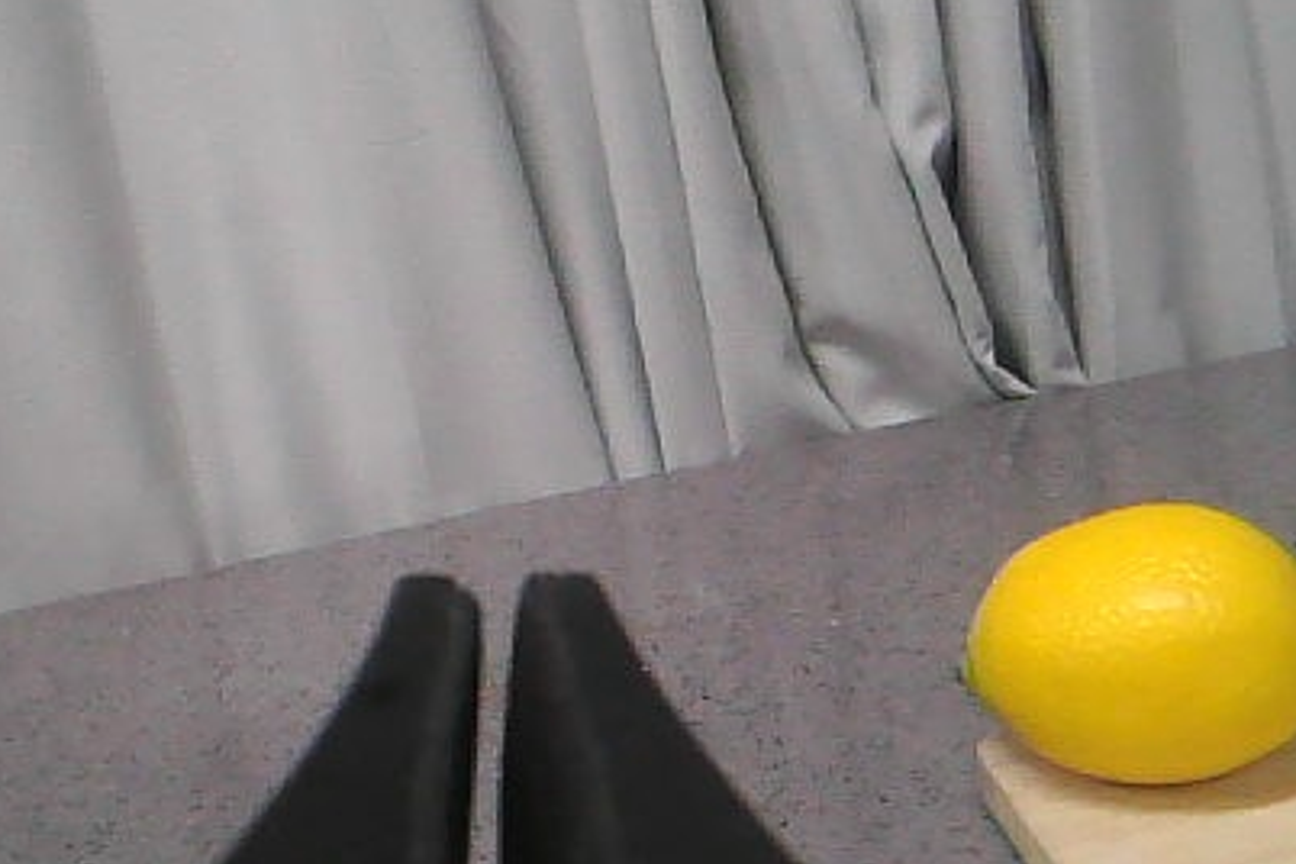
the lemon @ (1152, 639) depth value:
0.372 m
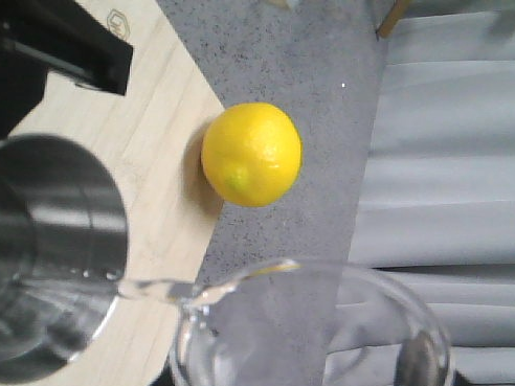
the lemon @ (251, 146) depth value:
0.312 m
